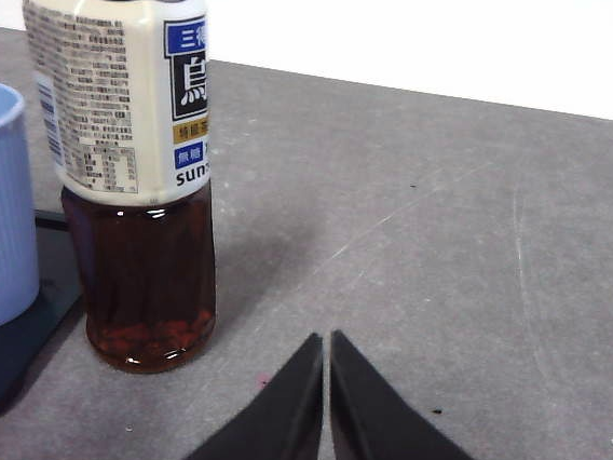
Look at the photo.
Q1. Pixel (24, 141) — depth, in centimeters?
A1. 23.1 centimeters from the camera.

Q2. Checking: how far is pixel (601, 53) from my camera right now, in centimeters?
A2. 61.2 centimeters or so.

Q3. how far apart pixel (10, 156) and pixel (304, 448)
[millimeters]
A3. Roughly 198 millimeters in a straight line.

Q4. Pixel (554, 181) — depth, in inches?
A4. Looks like 19.1 inches.

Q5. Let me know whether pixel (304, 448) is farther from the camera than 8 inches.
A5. no

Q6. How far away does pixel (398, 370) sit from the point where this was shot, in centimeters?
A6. Estimated at 26.4 centimeters.

